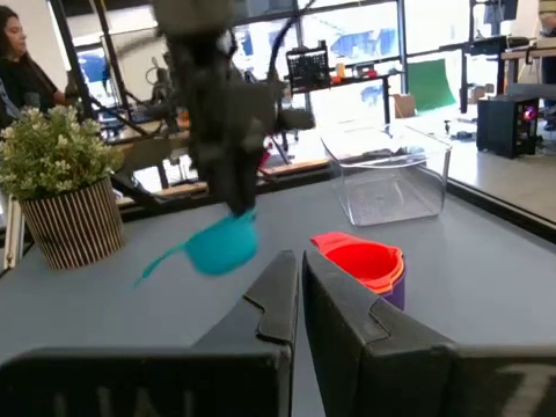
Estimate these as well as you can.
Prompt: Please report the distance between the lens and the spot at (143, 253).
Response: approx. 0.600 m

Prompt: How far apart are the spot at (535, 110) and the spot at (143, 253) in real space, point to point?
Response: approx. 3.393 m

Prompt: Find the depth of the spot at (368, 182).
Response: approx. 0.534 m

